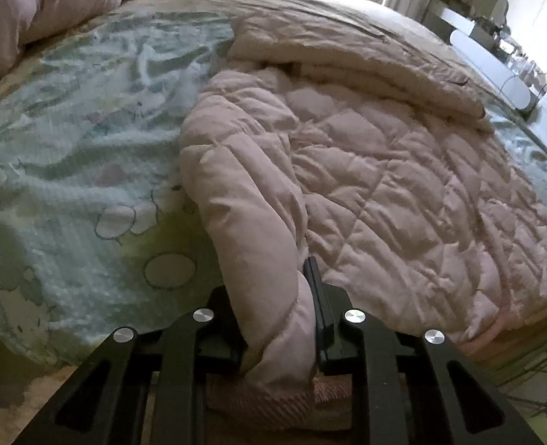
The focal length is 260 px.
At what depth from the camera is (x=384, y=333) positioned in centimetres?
6.8

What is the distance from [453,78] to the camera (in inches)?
13.62

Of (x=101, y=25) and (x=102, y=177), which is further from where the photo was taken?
(x=101, y=25)

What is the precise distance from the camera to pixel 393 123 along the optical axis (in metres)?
0.269

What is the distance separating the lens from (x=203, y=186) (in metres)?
0.116

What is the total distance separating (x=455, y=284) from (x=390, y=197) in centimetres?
8.5

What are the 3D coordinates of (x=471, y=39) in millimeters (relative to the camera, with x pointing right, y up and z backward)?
(1646, 1472, -1305)

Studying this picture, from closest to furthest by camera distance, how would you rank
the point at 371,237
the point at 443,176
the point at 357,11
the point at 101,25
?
the point at 371,237 → the point at 443,176 → the point at 101,25 → the point at 357,11

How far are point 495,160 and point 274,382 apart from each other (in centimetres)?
44.6

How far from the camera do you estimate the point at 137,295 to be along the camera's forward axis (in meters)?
0.146

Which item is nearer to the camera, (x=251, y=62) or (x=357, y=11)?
(x=251, y=62)

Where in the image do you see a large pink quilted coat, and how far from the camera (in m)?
(385, 169), 0.201 m

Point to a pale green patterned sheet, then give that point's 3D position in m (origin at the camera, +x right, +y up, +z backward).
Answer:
(55, 153), at (-0.225, 0.066, -0.196)

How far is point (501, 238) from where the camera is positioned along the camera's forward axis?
0.667ft

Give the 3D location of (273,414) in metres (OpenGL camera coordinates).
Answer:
(0.000, -0.066, -0.072)

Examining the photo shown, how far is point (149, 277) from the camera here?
155mm

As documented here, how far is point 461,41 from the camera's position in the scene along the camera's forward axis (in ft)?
4.684

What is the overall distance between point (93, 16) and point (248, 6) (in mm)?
456

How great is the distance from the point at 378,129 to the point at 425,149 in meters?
0.062
